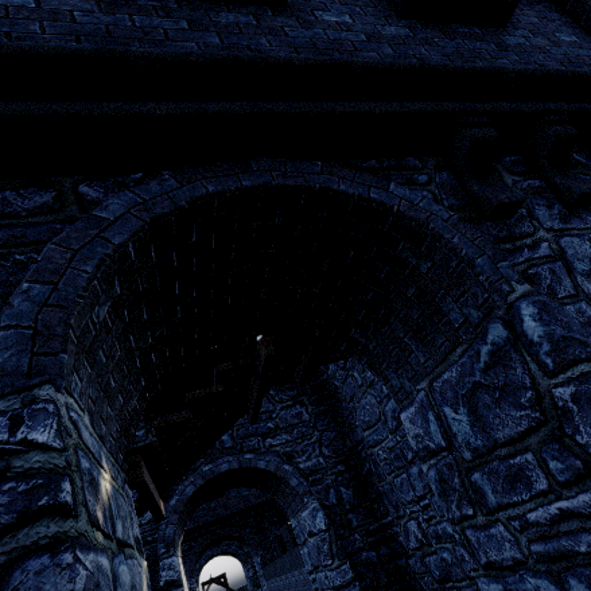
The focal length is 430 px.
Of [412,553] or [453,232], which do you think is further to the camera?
[412,553]

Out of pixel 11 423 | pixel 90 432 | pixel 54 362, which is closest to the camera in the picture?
pixel 11 423

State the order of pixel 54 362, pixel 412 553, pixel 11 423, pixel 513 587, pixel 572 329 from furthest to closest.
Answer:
1. pixel 412 553
2. pixel 513 587
3. pixel 572 329
4. pixel 54 362
5. pixel 11 423

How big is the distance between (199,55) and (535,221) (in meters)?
2.95

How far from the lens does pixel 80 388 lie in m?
2.49

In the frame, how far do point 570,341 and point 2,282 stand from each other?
342 cm

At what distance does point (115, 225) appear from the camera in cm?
277

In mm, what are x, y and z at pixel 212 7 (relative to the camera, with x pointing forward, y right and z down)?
(3718, -612, -2191)

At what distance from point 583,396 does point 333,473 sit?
8296mm

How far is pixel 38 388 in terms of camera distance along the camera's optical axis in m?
2.12

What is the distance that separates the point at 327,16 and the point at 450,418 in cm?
372

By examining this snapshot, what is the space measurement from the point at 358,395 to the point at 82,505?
313 inches

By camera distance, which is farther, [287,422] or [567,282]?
[287,422]

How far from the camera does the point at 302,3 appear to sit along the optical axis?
4094 millimetres

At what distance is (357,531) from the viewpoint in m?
9.17

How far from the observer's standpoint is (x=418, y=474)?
7515 millimetres

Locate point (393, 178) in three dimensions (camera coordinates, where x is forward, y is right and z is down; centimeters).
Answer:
(370, 85, -96)

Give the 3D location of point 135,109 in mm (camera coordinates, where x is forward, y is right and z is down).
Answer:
(2916, -958, -1109)

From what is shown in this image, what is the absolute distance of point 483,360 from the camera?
10.7 ft

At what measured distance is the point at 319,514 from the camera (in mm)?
9042

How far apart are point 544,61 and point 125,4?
12.8ft

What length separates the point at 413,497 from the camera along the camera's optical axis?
778 cm
